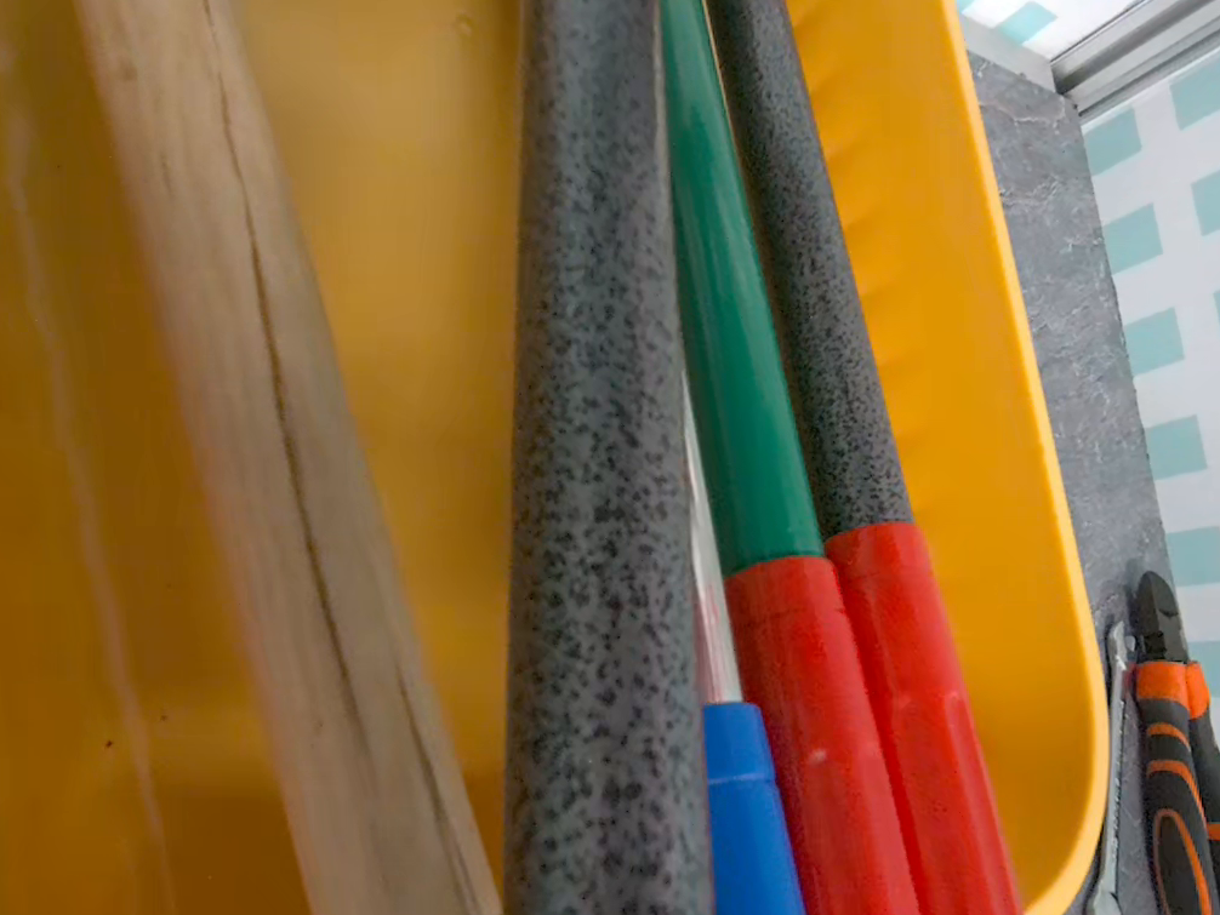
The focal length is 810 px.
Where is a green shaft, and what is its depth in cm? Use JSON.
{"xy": [751, 451], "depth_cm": 17.2}
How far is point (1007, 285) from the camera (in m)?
0.231
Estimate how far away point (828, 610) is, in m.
0.157
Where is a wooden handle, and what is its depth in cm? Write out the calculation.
Position in the image: (380, 815)
Edge pixels: (201, 467), (354, 428)
Size in pixels = sqrt((354 - 201)**2 + (467 - 428)**2) = 158 px
True size ~ 2.2 cm
Distance = focal length * true size / size in pixels = 810 * 2.2 / 158 = 11.3 cm
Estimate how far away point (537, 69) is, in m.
0.120
